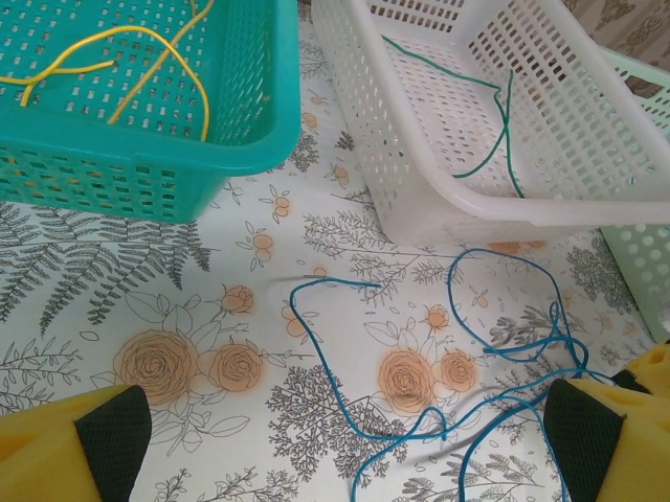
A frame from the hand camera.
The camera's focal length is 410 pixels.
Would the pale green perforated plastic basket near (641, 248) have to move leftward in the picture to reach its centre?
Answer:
Yes.
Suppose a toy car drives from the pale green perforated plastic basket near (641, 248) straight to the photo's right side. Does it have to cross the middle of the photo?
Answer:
No.
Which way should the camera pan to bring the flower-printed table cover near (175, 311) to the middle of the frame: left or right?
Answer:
Left.
